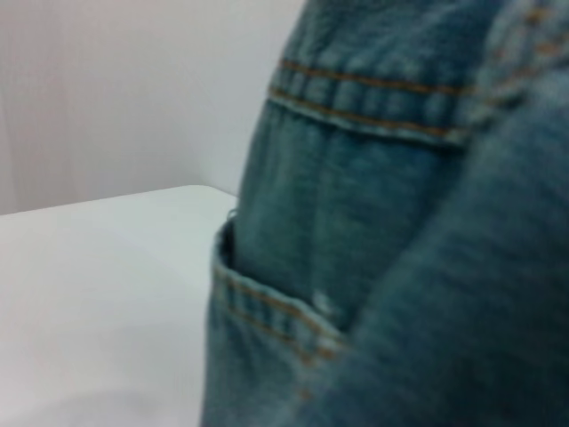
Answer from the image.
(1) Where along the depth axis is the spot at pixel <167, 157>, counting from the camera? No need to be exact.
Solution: 0.78m.
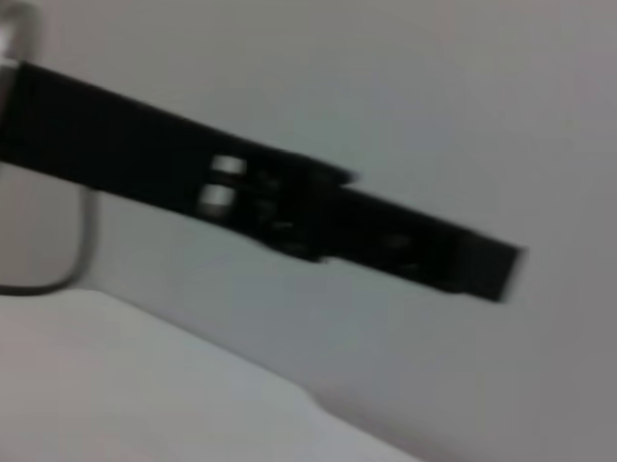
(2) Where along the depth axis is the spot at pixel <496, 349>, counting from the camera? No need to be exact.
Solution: 0.44m.
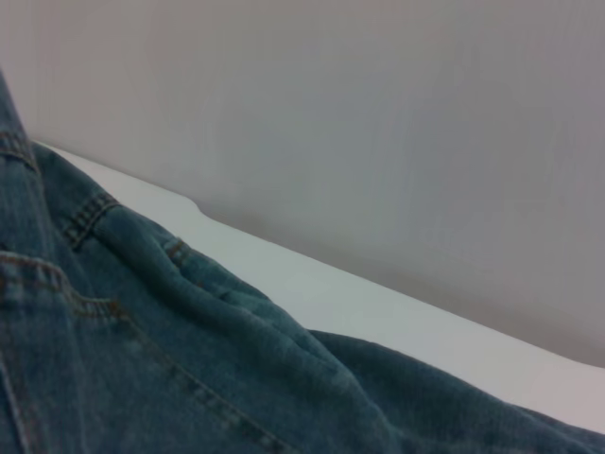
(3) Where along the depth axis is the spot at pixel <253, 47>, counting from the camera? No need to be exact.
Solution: 0.44m.
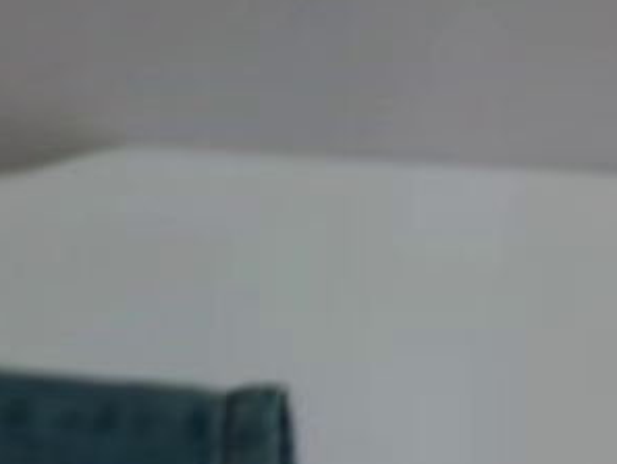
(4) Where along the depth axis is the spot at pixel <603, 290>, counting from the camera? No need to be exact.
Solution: 0.45m.
